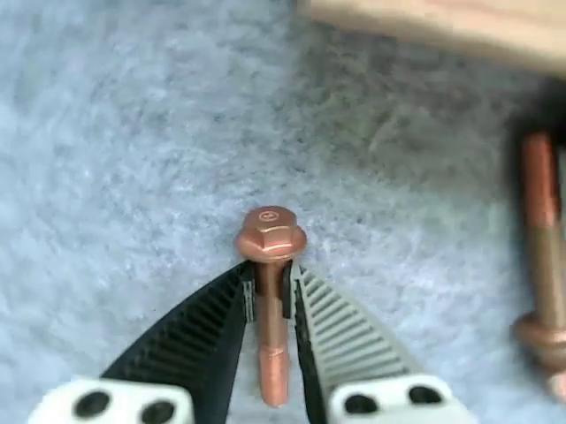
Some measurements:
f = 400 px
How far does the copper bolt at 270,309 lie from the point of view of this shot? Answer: 4.6 inches
